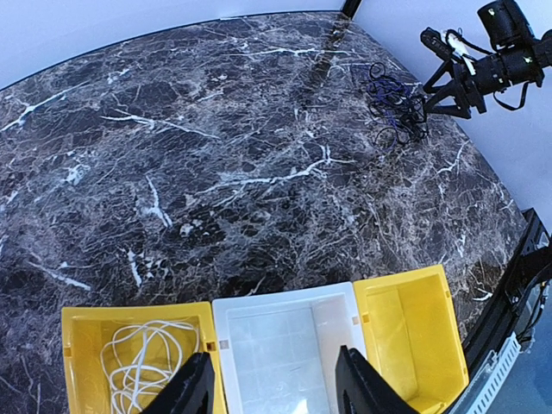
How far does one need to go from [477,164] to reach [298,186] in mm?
429

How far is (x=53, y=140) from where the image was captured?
1.034 ft

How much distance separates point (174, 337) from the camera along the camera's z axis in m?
0.258

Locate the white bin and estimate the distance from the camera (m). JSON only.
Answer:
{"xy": [285, 303], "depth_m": 0.225}

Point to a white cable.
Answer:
[141,362]

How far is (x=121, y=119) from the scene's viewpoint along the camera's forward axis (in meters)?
0.353

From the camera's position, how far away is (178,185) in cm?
33.3

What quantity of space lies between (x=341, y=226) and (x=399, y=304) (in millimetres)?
124

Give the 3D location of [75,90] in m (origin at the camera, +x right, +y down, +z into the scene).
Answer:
(-0.292, -0.178, 0.357)

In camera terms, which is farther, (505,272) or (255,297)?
(505,272)

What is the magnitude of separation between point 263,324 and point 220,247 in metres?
0.094

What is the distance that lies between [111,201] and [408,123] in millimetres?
501

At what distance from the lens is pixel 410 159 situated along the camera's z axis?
1.481ft

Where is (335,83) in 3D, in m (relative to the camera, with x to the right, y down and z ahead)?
(0.119, -0.224, 0.490)

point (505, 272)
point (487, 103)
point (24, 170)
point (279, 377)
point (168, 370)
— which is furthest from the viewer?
point (487, 103)

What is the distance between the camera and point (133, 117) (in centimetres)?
35.9

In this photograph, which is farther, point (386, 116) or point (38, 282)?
point (386, 116)

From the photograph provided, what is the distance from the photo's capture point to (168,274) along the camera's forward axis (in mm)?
287

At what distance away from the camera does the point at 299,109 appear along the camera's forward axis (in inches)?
17.13
